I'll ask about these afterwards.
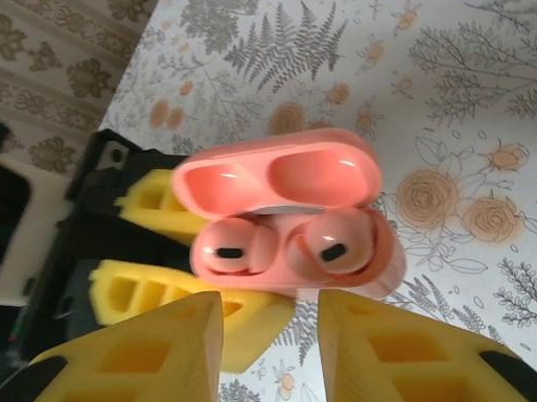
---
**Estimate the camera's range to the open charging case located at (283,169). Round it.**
Looks like 11 cm.

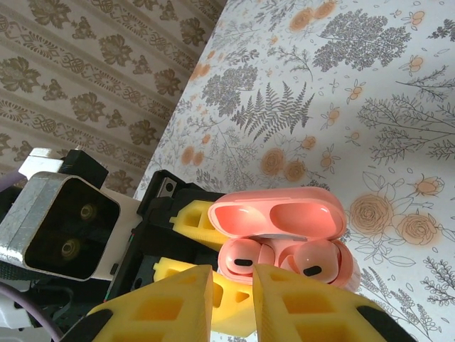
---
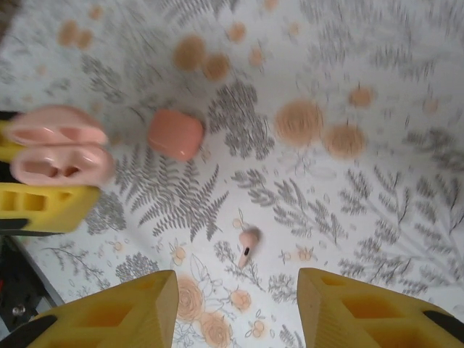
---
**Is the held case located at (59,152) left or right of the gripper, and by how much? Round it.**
It comes to 9 cm left.

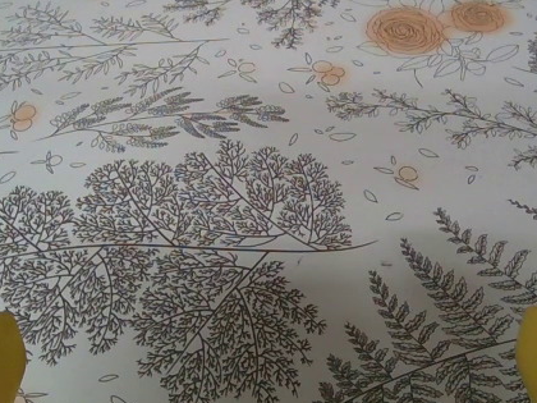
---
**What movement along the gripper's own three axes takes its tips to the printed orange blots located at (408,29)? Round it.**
You'd move 8 cm right, 1 cm up and 19 cm forward.

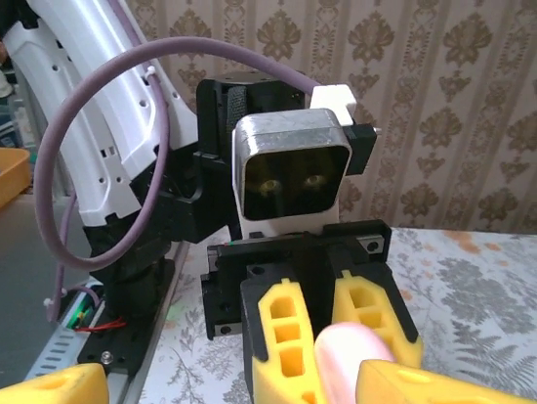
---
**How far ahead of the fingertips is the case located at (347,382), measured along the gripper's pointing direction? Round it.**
2 cm or so.

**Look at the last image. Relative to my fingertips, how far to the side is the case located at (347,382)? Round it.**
4 cm right or so.

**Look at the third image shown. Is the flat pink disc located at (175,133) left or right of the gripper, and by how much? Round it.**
I'd say 6 cm left.

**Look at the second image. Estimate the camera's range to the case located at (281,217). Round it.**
It's about 11 cm away.

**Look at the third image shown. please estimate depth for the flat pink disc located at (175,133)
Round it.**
The camera is 27 cm from the flat pink disc located at (175,133).

